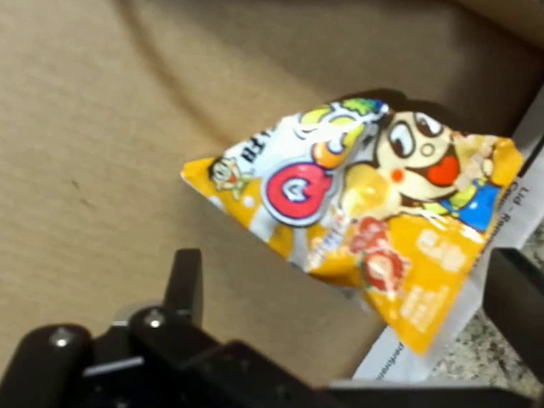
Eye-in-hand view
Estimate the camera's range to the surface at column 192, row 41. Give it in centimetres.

18.6 cm

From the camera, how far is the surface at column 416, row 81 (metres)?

0.204 m

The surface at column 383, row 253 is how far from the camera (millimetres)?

161 mm

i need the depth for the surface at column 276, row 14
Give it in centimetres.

18.7 cm

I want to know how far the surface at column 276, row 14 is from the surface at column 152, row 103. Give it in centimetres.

5.4 cm

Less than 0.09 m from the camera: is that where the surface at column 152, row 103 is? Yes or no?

no

